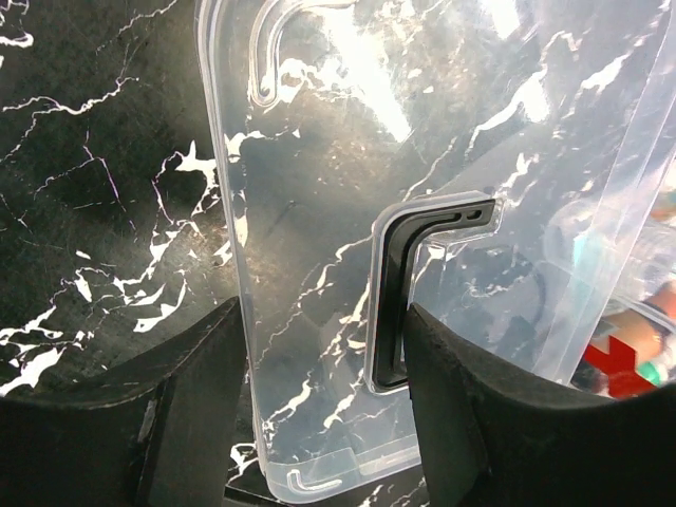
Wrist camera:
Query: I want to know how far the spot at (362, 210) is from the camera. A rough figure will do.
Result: Somewhere near 9 in.
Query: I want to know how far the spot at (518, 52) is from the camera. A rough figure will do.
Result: Somewhere near 8 in.
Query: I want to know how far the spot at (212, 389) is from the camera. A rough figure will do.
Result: Somewhere near 4 in.
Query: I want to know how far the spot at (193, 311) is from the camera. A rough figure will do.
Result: Somewhere near 8 in.
